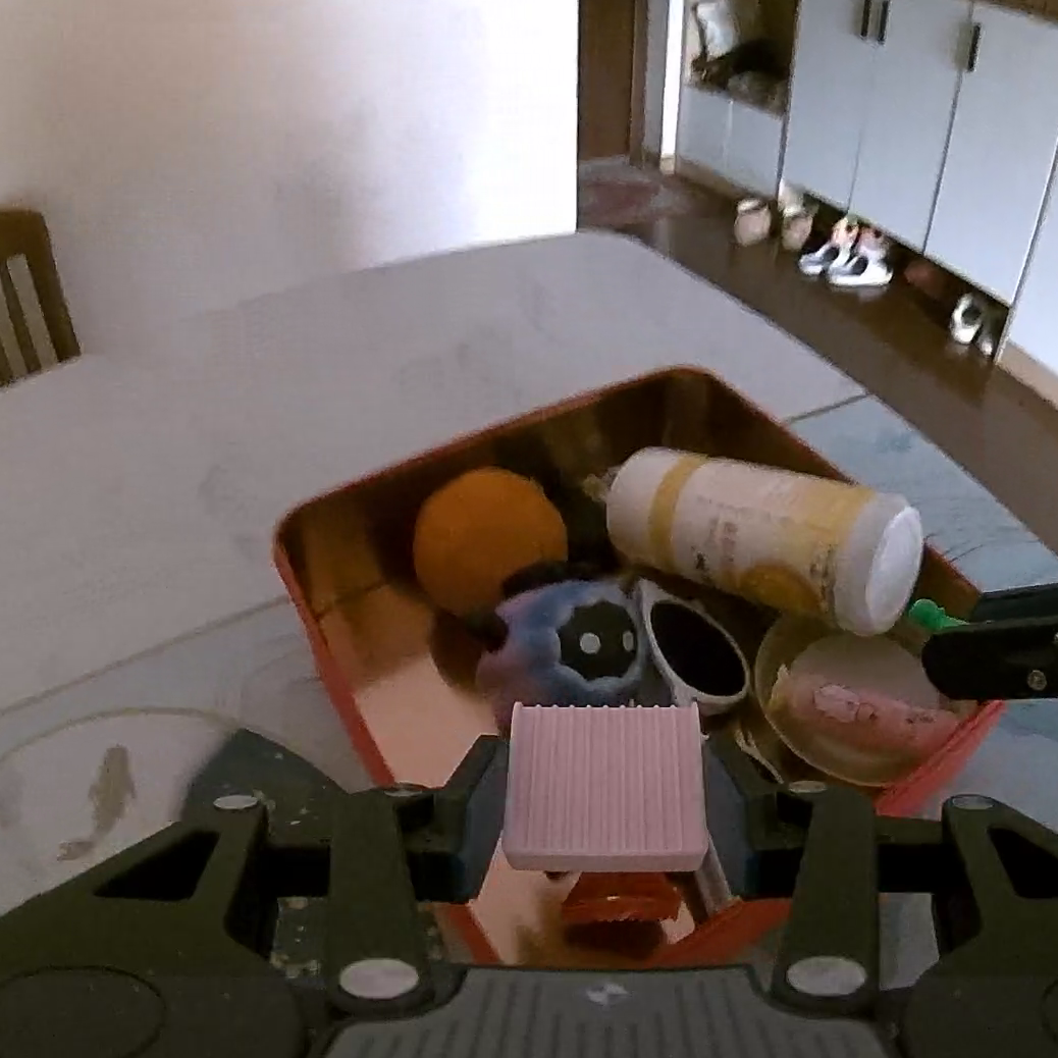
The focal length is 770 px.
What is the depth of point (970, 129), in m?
1.593
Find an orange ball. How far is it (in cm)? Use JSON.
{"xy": [489, 524], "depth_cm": 24.7}
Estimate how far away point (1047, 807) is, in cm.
23.7
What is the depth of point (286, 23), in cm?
79.3
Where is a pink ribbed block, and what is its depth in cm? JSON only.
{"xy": [602, 782], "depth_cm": 14.8}
